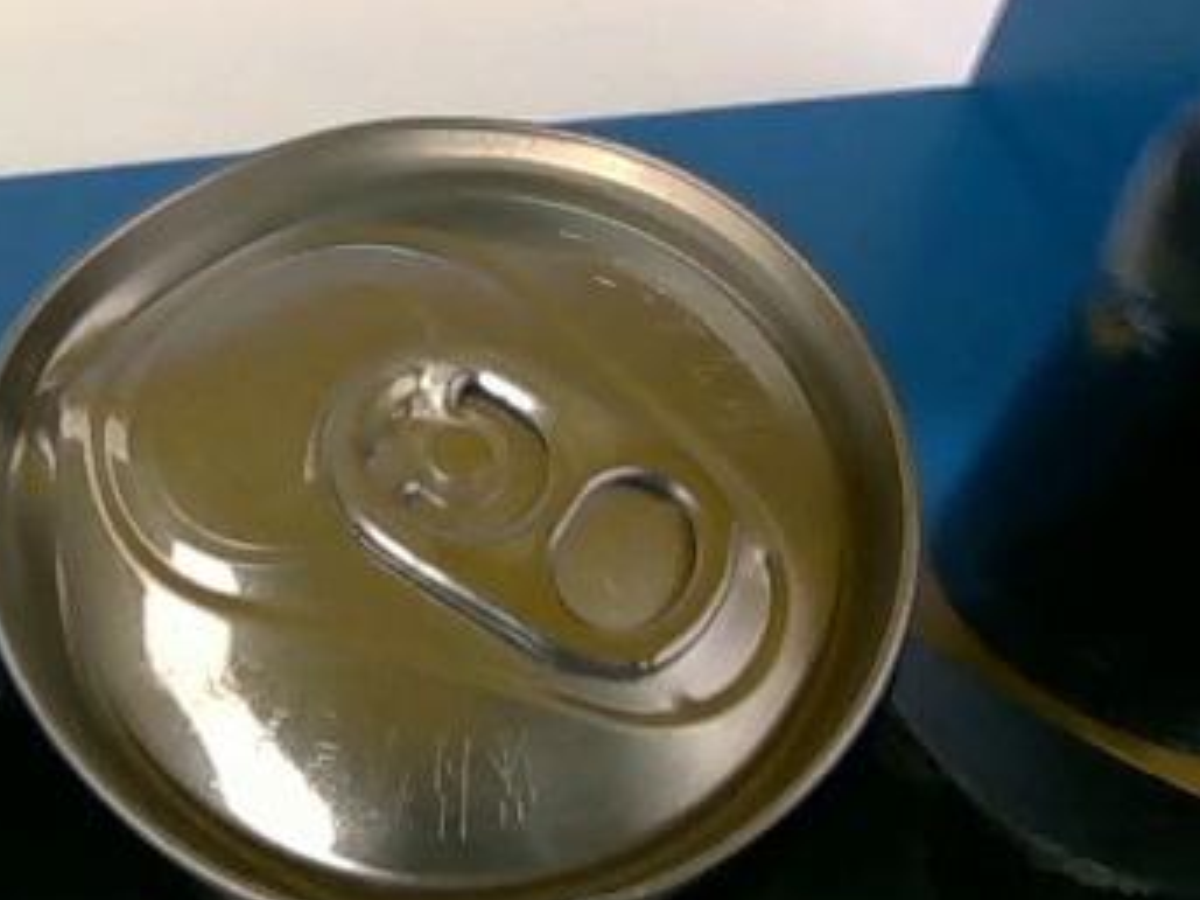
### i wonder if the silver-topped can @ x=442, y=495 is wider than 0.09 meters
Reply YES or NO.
NO

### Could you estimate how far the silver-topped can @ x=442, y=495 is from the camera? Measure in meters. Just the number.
0.081

